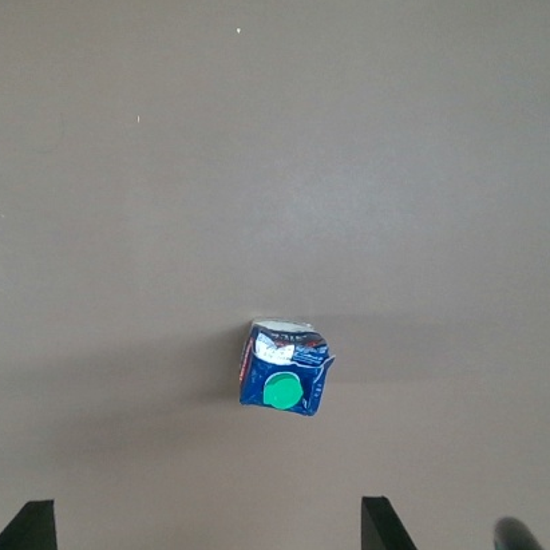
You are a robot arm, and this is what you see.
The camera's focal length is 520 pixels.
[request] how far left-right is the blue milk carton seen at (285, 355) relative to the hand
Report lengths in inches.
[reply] 2.0 in right
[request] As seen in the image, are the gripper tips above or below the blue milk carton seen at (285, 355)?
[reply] below
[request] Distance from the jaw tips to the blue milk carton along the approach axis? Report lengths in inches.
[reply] 11.0 in
